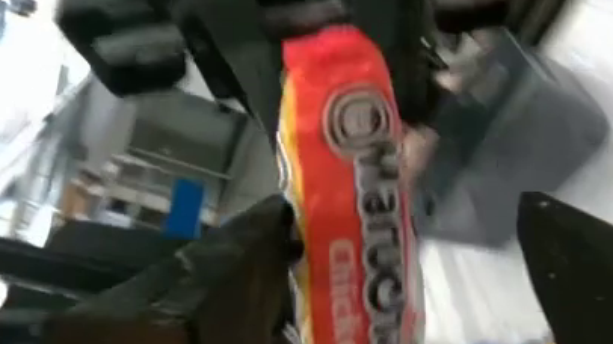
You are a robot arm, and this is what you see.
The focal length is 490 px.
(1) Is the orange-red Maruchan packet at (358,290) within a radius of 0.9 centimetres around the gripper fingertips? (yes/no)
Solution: No
